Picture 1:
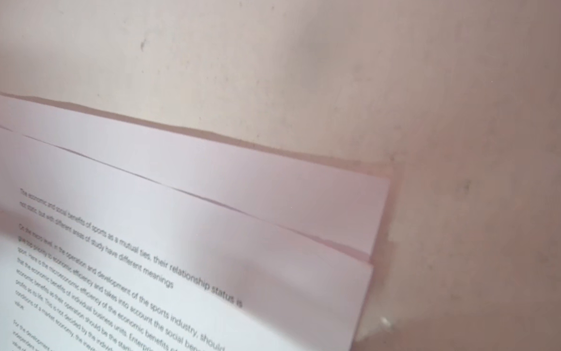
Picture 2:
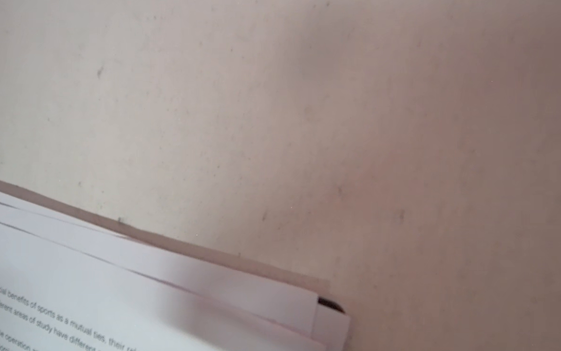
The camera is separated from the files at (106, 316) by 11.3 centimetres.
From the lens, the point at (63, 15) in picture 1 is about 13.8 centimetres away.
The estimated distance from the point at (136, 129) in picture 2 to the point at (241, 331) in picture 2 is 7.8 centimetres.
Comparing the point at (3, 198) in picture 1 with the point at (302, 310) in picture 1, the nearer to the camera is the point at (302, 310) in picture 1.
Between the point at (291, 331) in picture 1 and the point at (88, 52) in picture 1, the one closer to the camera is the point at (291, 331) in picture 1.
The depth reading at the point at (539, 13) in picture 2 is 9.3 centimetres.
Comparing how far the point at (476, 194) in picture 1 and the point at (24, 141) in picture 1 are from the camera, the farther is the point at (24, 141) in picture 1.
